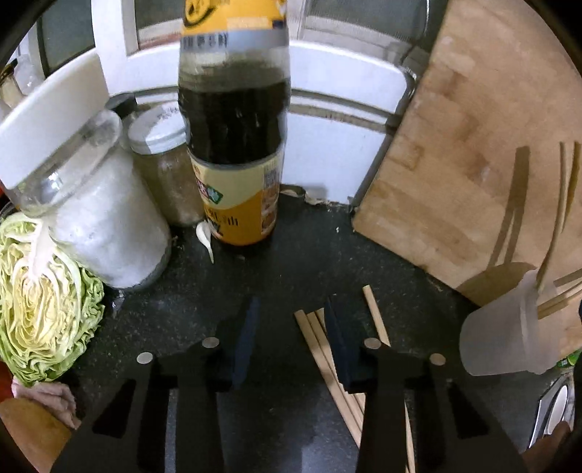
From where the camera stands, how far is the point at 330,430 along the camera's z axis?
0.399ft

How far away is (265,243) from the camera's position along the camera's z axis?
199mm

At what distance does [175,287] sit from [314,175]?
16.0cm

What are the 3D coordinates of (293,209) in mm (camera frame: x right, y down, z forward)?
(2, -27, 221)

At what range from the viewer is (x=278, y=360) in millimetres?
149

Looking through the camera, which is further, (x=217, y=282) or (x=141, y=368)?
(x=217, y=282)

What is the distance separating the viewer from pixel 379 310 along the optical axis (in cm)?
17.8

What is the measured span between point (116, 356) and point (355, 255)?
0.776ft

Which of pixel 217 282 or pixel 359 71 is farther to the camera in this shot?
pixel 217 282

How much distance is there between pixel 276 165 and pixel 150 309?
152mm

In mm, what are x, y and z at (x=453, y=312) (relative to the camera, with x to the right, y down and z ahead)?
(172, 79, 181)

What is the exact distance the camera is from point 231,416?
0.397ft

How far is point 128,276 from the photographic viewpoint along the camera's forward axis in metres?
0.130

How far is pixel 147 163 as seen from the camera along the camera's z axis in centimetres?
12.3

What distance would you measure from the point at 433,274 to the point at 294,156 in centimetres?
18.0

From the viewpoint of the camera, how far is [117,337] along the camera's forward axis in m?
0.134
